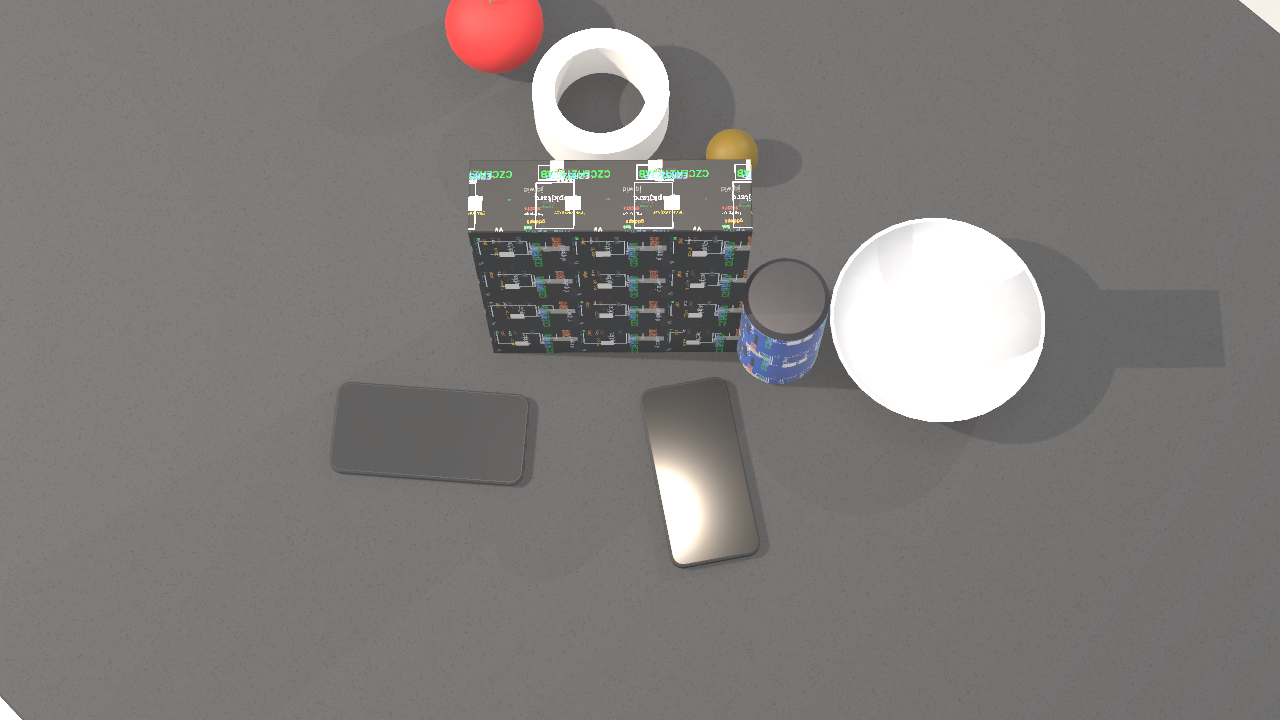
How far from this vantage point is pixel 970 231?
1.741 m

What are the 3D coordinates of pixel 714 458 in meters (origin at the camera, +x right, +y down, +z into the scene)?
(0.059, 0.078, 1.723)

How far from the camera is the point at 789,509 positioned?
1719 millimetres

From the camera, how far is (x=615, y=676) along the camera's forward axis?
1680mm

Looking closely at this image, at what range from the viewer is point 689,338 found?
67.86 inches

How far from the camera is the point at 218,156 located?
1.810m

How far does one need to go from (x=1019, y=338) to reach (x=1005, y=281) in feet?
0.158

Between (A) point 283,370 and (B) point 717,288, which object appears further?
(A) point 283,370

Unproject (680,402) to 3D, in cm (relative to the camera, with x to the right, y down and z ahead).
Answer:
(3.2, 3.4, 173.7)

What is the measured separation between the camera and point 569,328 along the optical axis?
66.86 inches

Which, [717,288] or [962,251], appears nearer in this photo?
[717,288]

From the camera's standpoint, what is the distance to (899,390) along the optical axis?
173.7 cm

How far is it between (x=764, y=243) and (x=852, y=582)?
0.950 feet

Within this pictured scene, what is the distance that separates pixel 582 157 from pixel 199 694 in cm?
52.2

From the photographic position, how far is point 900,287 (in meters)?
1.769

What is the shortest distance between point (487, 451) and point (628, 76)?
343mm

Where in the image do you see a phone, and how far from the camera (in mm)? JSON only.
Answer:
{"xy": [429, 434], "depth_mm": 1729}
